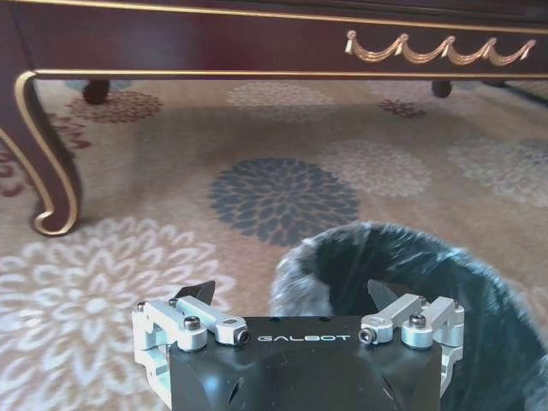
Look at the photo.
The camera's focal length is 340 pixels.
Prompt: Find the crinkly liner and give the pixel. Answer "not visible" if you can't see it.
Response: (411, 274)

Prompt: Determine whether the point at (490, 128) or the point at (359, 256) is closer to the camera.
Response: the point at (359, 256)

